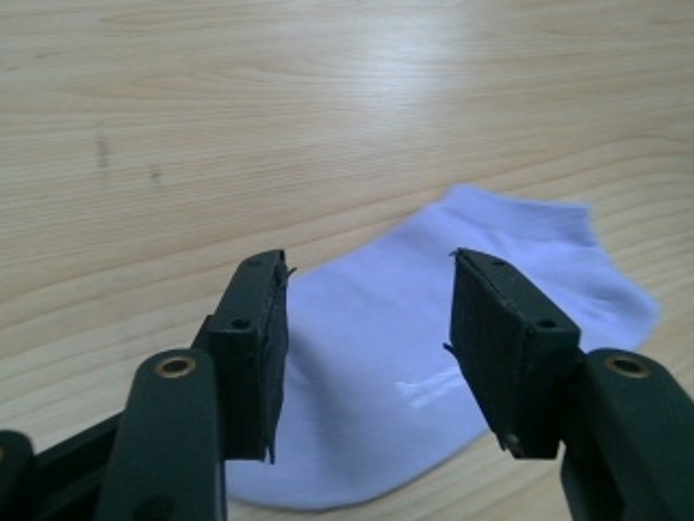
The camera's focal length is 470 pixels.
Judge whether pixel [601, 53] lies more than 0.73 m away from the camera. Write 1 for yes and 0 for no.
0

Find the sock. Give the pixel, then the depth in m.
[543, 250], 0.205 m

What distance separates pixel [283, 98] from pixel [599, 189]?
0.166 m

